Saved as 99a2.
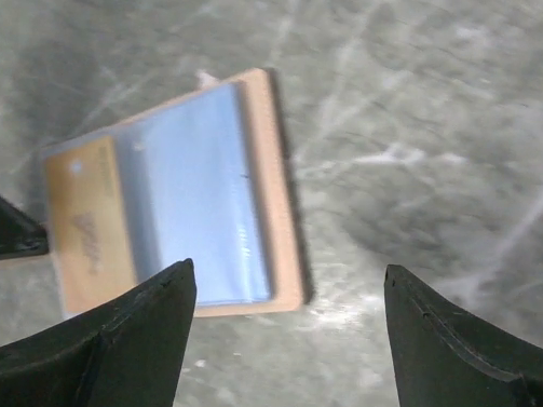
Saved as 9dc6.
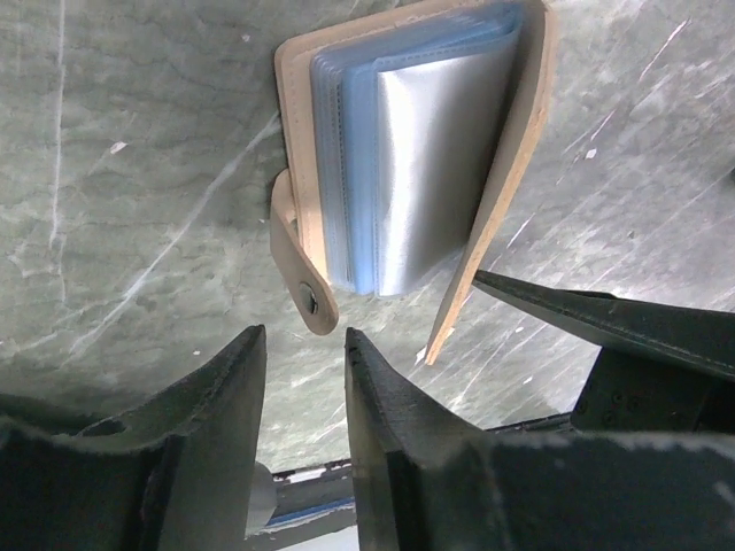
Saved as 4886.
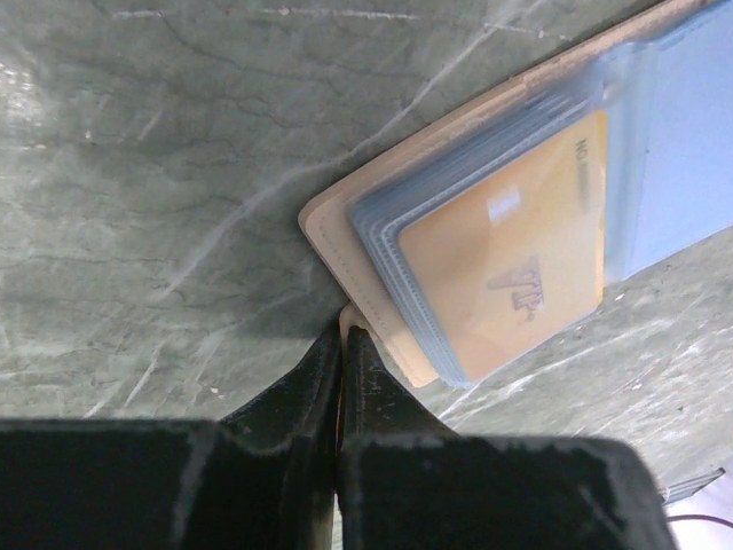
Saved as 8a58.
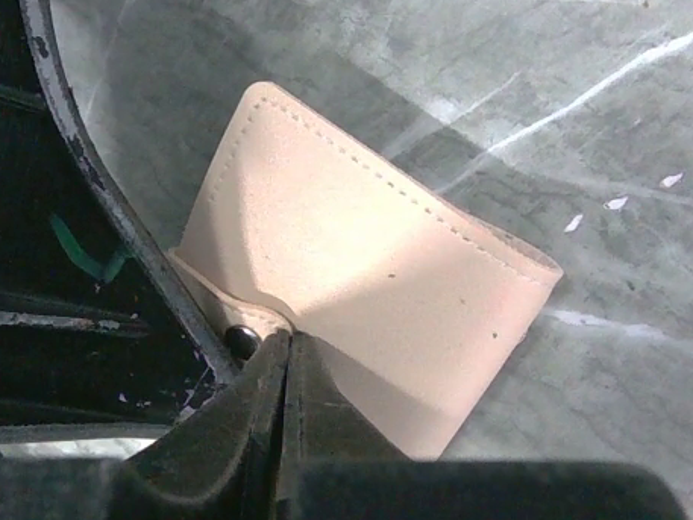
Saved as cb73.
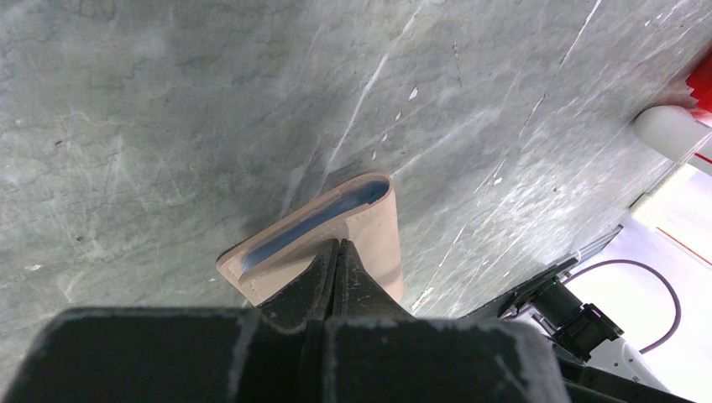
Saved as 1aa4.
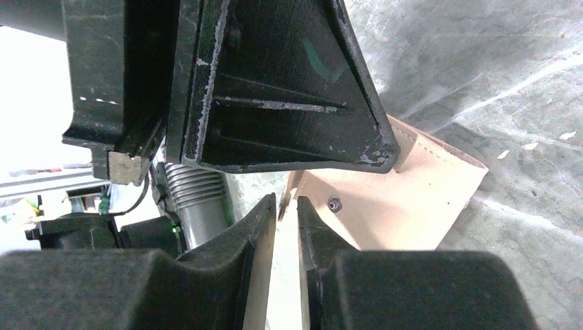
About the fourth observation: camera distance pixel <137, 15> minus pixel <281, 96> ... 2.8 centimetres
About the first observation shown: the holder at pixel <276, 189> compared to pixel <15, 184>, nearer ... The holder at pixel <276, 189>
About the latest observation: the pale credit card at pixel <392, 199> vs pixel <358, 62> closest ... Pixel <358, 62>
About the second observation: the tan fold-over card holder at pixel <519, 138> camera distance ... 15.8 centimetres
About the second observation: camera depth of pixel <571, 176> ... 25.7 centimetres
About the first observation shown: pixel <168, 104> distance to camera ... 23.2 centimetres
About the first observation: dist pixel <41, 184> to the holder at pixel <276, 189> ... 16.5 centimetres
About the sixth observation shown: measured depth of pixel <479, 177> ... 10.9 centimetres
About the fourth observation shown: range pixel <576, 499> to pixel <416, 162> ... 11.9 centimetres
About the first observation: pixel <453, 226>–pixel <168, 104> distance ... 14.5 centimetres
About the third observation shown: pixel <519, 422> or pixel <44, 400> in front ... Pixel <44, 400>
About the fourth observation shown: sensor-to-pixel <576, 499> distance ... 3.2 centimetres
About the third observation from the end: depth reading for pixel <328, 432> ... 8.7 centimetres
